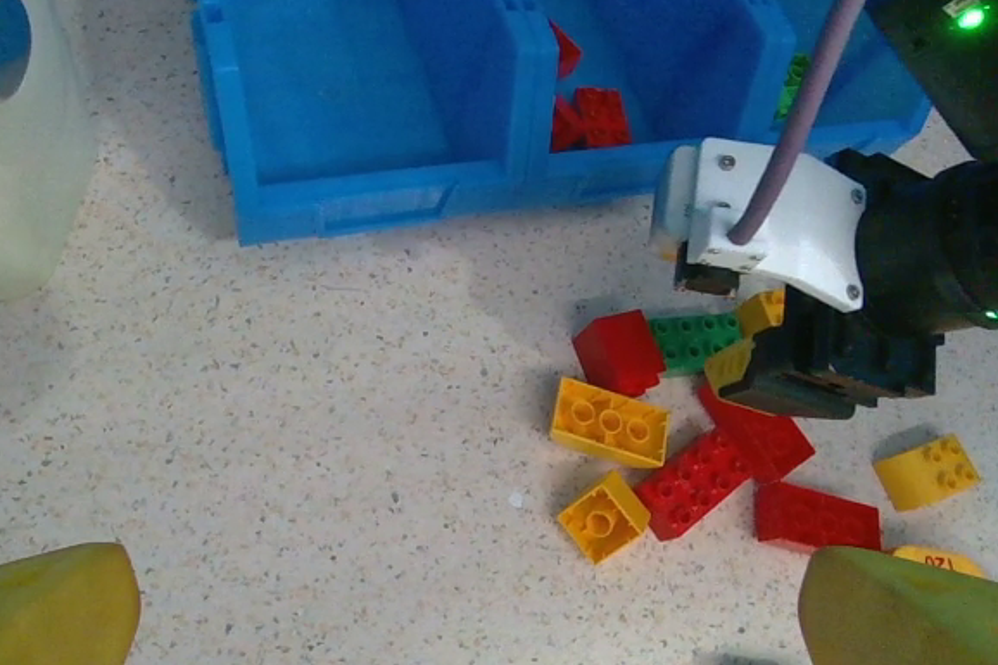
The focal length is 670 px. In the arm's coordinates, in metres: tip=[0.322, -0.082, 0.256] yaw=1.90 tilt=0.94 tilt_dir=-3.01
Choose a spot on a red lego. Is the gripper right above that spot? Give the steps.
Red lego: pixel (619, 353)
Where the gripper would land: (330, 630)
Gap right in the picture ~ 0.140 m
Gap up in the picture ~ 0.139 m
Picture right, in the arm's axes = (cos(yaw), sin(yaw)) = (cos(1.90), sin(1.90)) = (-0.323, 0.946)
Picture up, in the arm's axes = (-sin(yaw), cos(yaw)) = (-0.946, -0.323)
Move = gap right * picture right + gap up * picture up = 0.140 * (-0.323, 0.946) + 0.139 * (-0.946, -0.323) = (-0.177, 0.088) m
Target = tip + move = (0.322, -0.082) + (-0.177, 0.088) = (0.145, 0.006) m
Distance to move = sqrt((-0.177)**2 + 0.088**2) = 0.198 m
Lined up (within 0.02 m)? 0.198 >= 0.02, so no
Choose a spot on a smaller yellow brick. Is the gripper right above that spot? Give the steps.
Smaller yellow brick: pixel (929, 474)
Where the gripper would land: (330, 630)
Gap right in the picture ~ 0.343 m
Gap up in the picture ~ 0.089 m
Picture right, in the arm's axes = (cos(yaw), sin(yaw)) = (cos(1.90), sin(1.90)) = (-0.323, 0.946)
Picture up, in the arm's axes = (-sin(yaw), cos(yaw)) = (-0.946, -0.323)
Move = gap right * picture right + gap up * picture up = 0.343 * (-0.323, 0.946) + 0.089 * (-0.946, -0.323) = (-0.195, 0.296) m
Target = tip + move = (0.322, -0.082) + (-0.195, 0.296) = (0.127, 0.214) m
Distance to move = sqrt((-0.195)**2 + 0.296**2) = 0.354 m
Lined up (within 0.02 m)? 0.354 >= 0.02, so no
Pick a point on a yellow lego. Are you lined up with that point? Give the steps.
Yellow lego: pixel (596, 422)
Where the gripper would land: (330, 630)
Gap right in the picture ~ 0.130 m
Gap up in the picture ~ 0.103 m
Picture right, in the arm's axes = (cos(yaw), sin(yaw)) = (cos(1.90), sin(1.90)) = (-0.323, 0.946)
Picture up, in the arm's axes = (-sin(yaw), cos(yaw)) = (-0.946, -0.323)
Move = gap right * picture right + gap up * picture up = 0.130 * (-0.323, 0.946) + 0.103 * (-0.946, -0.323) = (-0.139, 0.090) m
Target = tip + move = (0.322, -0.082) + (-0.139, 0.090) = (0.183, 0.008) m
Distance to move = sqrt((-0.139)**2 + 0.090**2) = 0.166 m
Lined up (within 0.02 m)? 0.166 >= 0.02, so no
